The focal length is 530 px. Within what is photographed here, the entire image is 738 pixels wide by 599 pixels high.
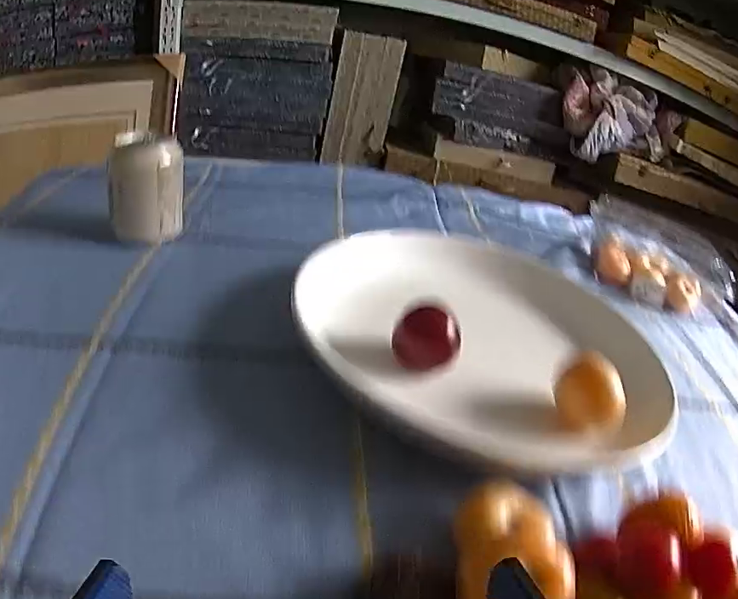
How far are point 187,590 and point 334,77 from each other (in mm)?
1349

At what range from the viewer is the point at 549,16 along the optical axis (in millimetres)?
1203

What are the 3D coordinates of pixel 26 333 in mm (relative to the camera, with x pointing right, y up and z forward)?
(-217, -11, 285)

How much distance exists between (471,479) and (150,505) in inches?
6.18

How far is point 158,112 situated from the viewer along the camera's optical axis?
1188mm

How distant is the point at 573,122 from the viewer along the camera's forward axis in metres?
1.308

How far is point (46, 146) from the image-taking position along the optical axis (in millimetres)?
1150

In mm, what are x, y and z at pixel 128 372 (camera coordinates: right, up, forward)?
(-136, -37, 274)

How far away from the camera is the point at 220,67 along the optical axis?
1256mm

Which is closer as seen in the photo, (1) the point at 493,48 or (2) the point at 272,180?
(2) the point at 272,180

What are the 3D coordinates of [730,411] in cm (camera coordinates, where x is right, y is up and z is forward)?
(32.0, -7.5, 37.4)

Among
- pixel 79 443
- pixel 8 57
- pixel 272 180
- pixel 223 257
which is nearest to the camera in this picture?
pixel 79 443

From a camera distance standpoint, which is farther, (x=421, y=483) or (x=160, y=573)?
(x=421, y=483)

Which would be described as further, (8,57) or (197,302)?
(8,57)

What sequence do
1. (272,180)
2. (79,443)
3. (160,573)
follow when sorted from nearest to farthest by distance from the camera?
(160,573) < (79,443) < (272,180)

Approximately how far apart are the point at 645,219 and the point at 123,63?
121.3 cm

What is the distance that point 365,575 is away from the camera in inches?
7.56

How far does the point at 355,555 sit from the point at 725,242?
173.9 centimetres

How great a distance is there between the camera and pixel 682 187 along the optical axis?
4.290 feet

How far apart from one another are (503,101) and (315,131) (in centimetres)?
51.3

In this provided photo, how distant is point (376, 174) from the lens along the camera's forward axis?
0.671 m

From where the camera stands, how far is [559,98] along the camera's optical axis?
52.74 inches

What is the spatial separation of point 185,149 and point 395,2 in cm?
68.2
